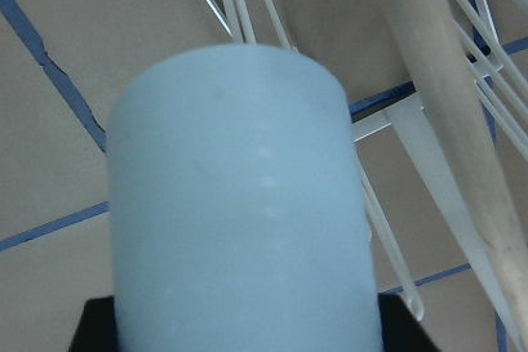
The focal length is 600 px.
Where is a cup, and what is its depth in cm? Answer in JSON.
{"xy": [239, 222], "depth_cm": 12.5}
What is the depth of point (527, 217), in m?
0.492
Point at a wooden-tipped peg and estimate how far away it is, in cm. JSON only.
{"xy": [435, 75], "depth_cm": 14.0}
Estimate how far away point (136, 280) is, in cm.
13.1
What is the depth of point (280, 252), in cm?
12.4
